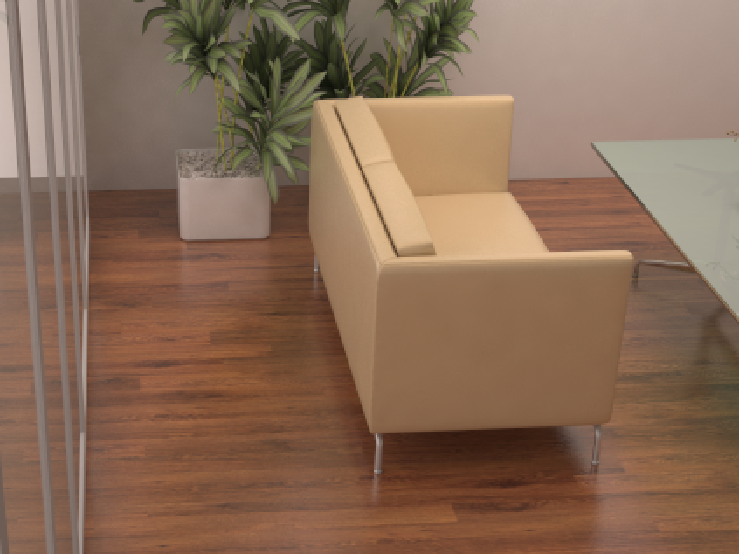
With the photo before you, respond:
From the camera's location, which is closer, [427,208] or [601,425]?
[601,425]

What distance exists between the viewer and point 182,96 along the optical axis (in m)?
7.69

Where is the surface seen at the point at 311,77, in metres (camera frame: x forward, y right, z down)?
(7.00, -0.26, -0.89)

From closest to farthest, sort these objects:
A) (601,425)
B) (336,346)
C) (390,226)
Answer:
(390,226), (601,425), (336,346)

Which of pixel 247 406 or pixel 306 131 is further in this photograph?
pixel 306 131

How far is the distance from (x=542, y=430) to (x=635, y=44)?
289 centimetres

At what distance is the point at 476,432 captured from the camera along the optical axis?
18.7ft

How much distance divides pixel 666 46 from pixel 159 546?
4.24 m

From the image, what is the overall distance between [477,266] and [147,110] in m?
3.04

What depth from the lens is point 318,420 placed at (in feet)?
18.8

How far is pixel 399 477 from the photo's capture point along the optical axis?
17.7ft

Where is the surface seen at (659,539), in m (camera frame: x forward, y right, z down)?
(5.10, 0.95, 0.86)

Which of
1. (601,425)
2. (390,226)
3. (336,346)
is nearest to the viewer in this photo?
(390,226)

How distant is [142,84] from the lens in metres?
7.63

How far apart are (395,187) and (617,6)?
269cm

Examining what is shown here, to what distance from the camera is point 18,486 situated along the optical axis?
2360 mm

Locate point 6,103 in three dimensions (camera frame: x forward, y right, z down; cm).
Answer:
(246, -58, -28)

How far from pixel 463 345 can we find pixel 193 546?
1.14m

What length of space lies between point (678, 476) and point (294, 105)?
258cm

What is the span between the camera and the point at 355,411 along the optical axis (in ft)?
19.1

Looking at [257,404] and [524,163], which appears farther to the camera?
[524,163]

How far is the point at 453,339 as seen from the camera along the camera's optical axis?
17.1 ft

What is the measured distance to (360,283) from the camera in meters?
5.43
